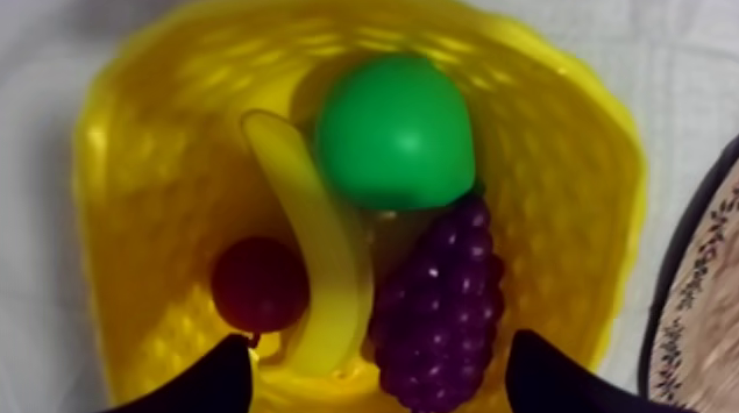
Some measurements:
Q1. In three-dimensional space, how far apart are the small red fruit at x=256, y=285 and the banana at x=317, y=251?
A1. 3.3 centimeters.

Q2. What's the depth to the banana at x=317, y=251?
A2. 20.9 centimeters.

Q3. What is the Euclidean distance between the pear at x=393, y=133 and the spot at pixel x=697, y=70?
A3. 21.4 centimeters.

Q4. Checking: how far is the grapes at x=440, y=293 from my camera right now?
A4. 20.6 centimeters.

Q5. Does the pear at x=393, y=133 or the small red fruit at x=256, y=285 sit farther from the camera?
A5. The small red fruit.

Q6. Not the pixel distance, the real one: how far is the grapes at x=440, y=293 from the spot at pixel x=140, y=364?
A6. 13.6 centimeters.

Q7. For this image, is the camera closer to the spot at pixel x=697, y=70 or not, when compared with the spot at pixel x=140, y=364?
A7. No.

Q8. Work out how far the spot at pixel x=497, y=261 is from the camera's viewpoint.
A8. 21.3 centimeters.

